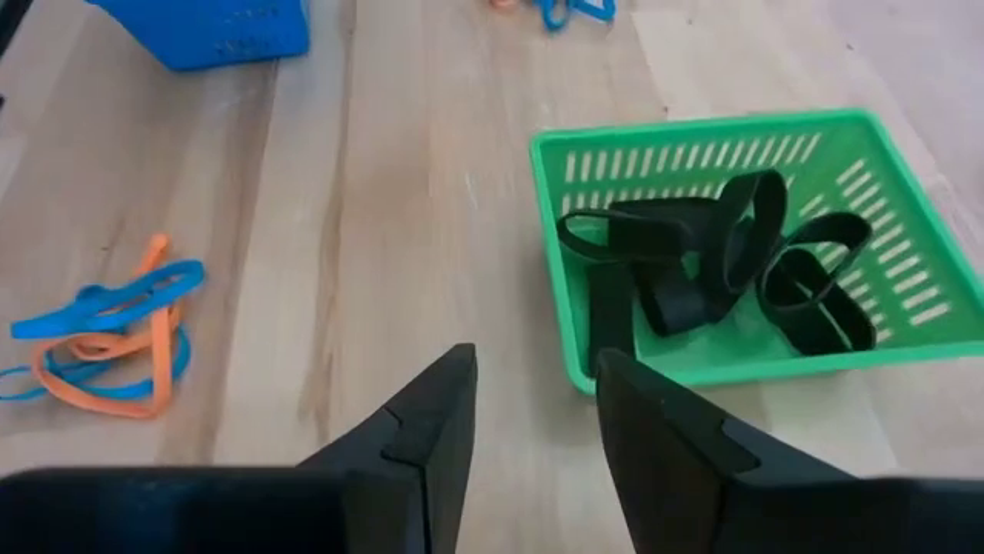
> Estimate the straight-line distance from the gripper tips to the green basket near (600, 166). In inches, please. Answer in JSON.
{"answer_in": 5.5}
> sideways offset the blue basket near (200, 33) vs gripper
In inches, please. Answer in JSON. Positive means left.
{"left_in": 7.2}
> Say whether I should move up or down, in my camera's view, to point at the blue basket near (200, 33). Answer in JSON.
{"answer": "up"}
> How much further along its pointing direction must the tool tip go to reach the level of the blue basket near (200, 33) (inches)? Answer in JSON.
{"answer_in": 8.8}
